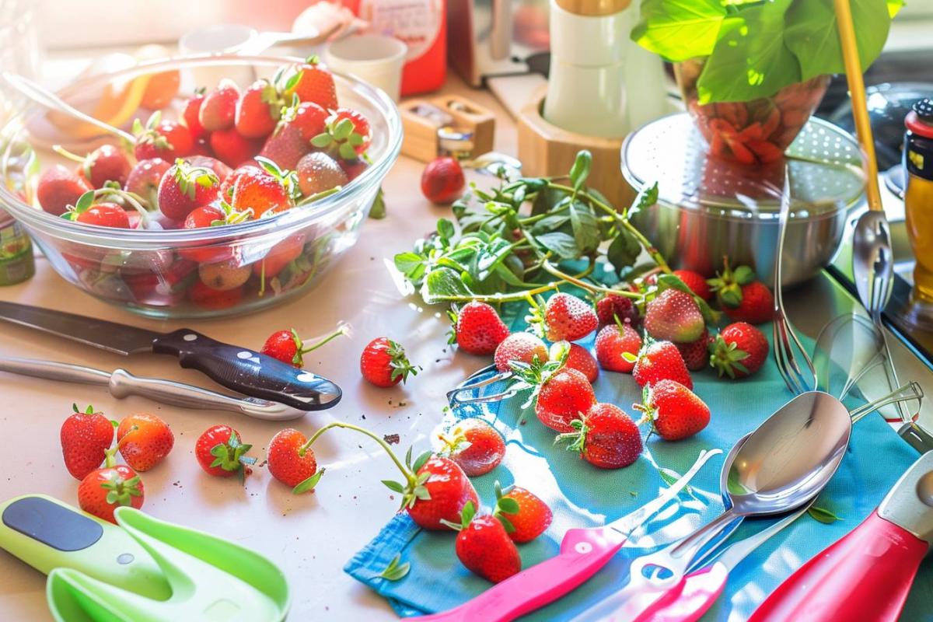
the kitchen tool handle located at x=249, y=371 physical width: 0.023 m
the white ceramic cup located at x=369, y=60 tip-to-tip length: 0.062 m
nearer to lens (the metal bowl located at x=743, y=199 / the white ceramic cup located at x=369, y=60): The metal bowl
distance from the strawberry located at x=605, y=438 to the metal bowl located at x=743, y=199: 0.204 m
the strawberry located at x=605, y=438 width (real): 0.035 m
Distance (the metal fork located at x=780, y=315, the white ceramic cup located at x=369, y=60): 0.437 m
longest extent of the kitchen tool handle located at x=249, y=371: 0.109 m
